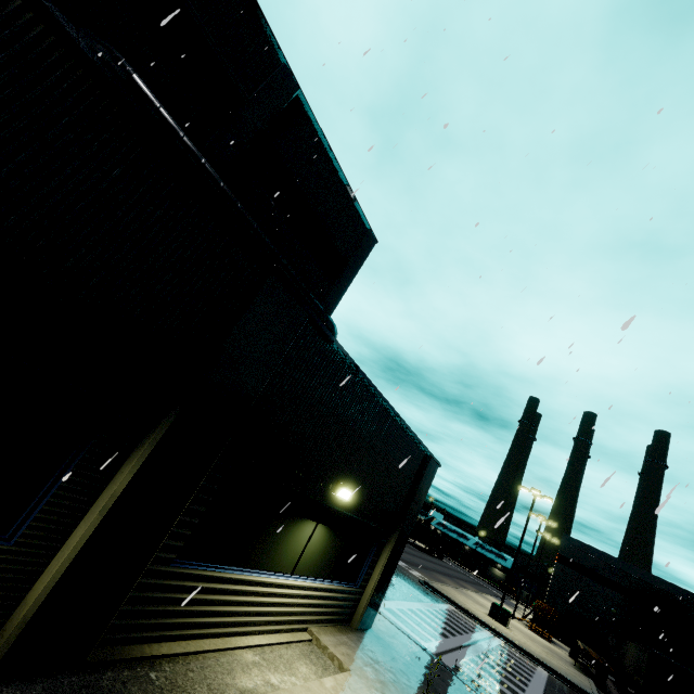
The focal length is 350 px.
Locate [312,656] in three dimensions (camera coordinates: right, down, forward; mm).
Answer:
(-679, 6155, 6898)

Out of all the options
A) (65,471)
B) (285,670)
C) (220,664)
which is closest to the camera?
(65,471)

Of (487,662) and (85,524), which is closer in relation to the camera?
(85,524)

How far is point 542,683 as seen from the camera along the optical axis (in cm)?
1622

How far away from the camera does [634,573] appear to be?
1518 inches

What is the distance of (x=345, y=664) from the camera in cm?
699

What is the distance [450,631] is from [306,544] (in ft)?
45.0

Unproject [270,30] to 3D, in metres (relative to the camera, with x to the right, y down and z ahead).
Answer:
(-2.73, -11.27, 12.38)

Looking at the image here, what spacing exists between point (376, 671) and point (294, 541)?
356 cm

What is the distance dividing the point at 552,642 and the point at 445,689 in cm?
3631

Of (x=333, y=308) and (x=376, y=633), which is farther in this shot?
(x=333, y=308)

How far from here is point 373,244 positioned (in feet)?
63.2

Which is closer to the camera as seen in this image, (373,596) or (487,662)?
(373,596)

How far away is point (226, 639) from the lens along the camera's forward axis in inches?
227

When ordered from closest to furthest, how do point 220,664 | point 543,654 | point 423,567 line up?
1. point 220,664
2. point 543,654
3. point 423,567

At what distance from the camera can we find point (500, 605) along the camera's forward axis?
2566cm

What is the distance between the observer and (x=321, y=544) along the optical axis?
7629 millimetres

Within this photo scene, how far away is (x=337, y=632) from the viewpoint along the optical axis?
8219mm

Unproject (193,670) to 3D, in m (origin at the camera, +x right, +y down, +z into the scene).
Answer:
(-2.12, 4.48, 4.80)

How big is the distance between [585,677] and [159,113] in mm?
38696

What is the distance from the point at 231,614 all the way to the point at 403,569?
25.1 meters

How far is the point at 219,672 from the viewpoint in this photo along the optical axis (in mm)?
5039

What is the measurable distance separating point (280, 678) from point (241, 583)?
5.27ft
